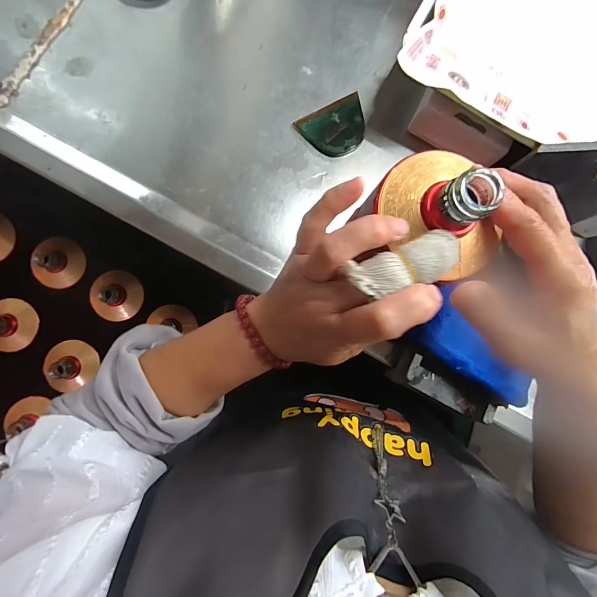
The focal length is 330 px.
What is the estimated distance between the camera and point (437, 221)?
7.42 inches

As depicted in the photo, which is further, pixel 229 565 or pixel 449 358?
pixel 449 358

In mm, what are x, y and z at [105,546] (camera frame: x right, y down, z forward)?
(-100, 129, 173)

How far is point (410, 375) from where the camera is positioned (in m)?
0.332

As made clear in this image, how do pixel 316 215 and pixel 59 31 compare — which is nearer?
pixel 316 215

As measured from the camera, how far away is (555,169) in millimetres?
314

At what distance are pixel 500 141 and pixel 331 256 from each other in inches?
12.28

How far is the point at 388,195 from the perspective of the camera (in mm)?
198

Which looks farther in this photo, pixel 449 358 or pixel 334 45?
pixel 334 45

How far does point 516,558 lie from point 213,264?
1.076ft

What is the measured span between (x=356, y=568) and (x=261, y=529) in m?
0.053

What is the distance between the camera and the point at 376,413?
38.7 centimetres

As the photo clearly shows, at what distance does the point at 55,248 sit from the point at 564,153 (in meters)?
0.640

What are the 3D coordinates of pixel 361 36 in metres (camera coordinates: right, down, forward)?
(0.077, -0.319, 0.404)

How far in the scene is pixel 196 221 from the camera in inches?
14.10

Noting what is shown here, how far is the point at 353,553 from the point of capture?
6.96 inches

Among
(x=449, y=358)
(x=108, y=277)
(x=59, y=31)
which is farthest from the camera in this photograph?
(x=108, y=277)

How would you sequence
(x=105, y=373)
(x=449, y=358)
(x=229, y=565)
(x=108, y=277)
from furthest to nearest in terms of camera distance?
(x=108, y=277), (x=449, y=358), (x=105, y=373), (x=229, y=565)

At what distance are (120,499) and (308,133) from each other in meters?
0.379

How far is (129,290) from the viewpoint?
1.689ft

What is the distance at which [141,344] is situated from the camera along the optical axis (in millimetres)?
294

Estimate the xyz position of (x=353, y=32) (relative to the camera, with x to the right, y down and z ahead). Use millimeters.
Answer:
(67, -324, 403)

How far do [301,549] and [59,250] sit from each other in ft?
1.746
